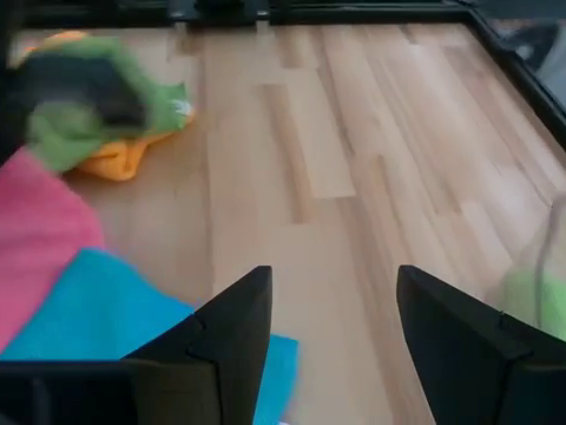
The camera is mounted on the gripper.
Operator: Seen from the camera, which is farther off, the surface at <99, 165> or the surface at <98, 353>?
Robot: the surface at <99, 165>
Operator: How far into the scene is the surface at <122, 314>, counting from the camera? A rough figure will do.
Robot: 25 cm
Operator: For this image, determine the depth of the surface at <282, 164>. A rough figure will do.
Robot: 38 cm
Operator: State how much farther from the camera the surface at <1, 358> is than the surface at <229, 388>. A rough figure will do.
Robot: 15 cm
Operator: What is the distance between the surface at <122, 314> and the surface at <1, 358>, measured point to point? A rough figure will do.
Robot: 6 cm
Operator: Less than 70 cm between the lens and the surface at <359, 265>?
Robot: yes
